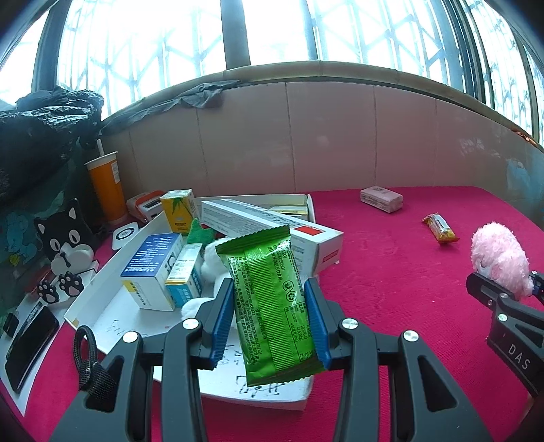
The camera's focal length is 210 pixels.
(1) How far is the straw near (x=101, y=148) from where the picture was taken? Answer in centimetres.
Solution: 35.9
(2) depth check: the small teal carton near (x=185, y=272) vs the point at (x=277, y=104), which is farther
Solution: point at (x=277, y=104)
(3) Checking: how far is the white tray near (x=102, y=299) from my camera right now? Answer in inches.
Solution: 7.3
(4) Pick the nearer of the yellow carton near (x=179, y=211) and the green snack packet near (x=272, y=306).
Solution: green snack packet
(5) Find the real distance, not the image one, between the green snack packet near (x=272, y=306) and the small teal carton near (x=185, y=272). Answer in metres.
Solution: 0.118
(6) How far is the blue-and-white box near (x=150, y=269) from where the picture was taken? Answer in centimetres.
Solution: 17.3
